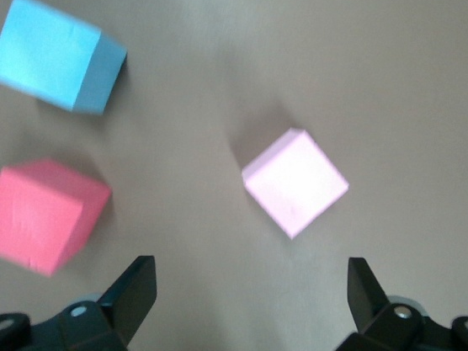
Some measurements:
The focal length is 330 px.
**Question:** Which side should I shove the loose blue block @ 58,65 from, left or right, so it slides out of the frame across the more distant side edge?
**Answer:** left

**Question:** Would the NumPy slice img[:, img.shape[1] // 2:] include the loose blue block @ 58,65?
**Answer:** no

